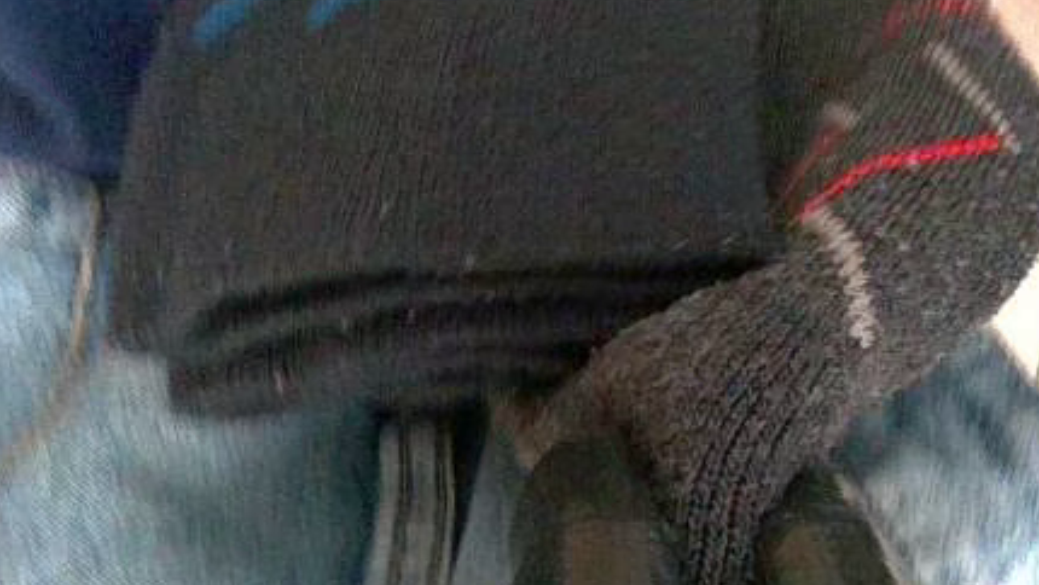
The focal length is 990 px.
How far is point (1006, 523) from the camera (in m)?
0.106
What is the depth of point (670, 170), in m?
0.100
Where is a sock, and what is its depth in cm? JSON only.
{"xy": [453, 80], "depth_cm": 10.7}
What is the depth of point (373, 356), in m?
0.109
